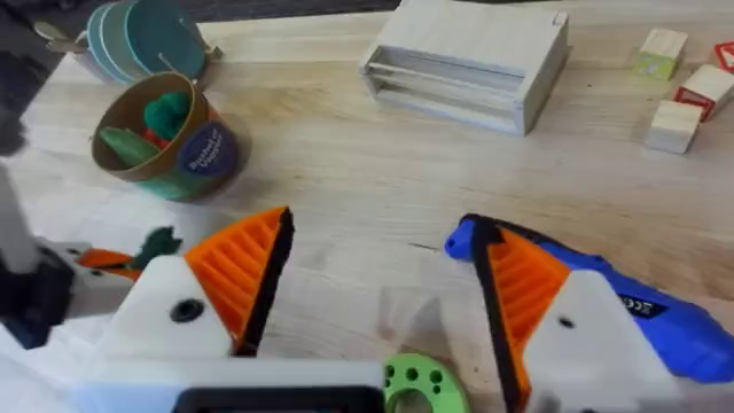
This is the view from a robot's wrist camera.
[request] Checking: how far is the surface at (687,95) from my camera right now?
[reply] 0.351 m
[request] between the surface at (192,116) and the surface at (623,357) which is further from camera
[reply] The surface at (192,116)
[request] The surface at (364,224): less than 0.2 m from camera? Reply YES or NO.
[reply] NO
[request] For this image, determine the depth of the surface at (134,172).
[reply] 0.434 m
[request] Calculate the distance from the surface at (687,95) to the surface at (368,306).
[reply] 0.327 m
